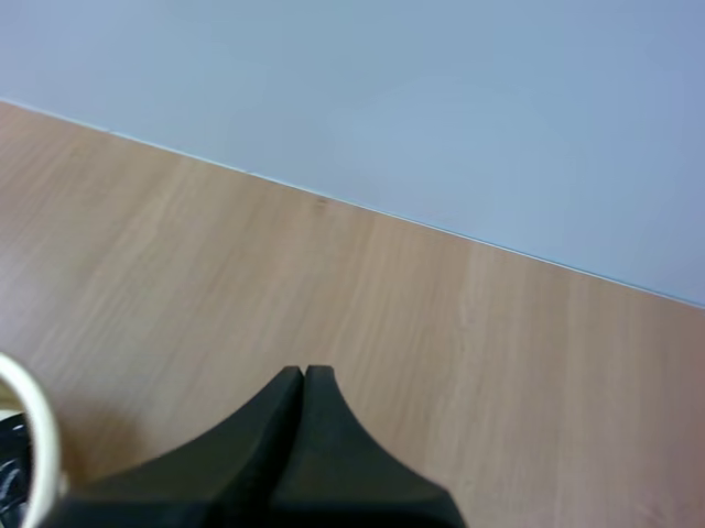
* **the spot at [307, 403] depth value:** 9.5 cm
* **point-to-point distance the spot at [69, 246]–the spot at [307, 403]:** 31.8 cm
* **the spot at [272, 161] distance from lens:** 34.8 cm
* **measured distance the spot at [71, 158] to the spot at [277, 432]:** 39.9 cm
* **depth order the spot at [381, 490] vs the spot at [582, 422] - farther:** the spot at [582, 422]
